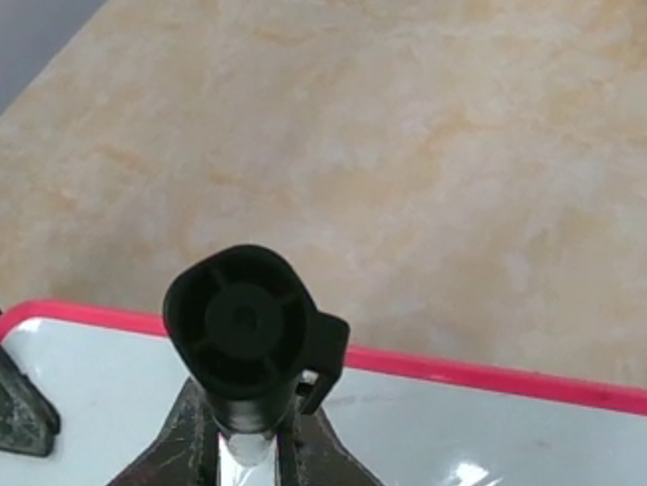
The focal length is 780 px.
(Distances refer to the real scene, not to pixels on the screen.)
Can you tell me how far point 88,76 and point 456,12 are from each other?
0.996 ft

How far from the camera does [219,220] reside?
51.6 cm

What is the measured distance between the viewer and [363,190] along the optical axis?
0.49 meters

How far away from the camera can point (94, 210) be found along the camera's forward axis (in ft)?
1.82

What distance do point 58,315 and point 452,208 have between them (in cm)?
27.3

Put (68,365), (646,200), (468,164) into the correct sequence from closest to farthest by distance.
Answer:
(68,365) < (646,200) < (468,164)

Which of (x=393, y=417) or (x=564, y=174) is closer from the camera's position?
(x=393, y=417)

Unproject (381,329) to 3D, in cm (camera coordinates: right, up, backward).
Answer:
(3.1, -4.8, -43.4)

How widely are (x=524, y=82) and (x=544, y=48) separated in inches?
1.19

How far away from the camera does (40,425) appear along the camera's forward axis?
244mm

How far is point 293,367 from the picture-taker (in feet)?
0.26

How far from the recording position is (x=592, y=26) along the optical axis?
514mm

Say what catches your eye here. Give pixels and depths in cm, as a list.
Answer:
- board (596, 481): 19.6 cm

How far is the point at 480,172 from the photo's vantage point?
1.558 ft

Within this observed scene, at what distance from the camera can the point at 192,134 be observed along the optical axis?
22.47 inches

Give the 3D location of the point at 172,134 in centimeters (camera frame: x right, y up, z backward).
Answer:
(-11.2, 8.0, -57.7)

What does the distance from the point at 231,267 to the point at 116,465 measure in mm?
193

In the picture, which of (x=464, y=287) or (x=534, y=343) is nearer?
(x=534, y=343)
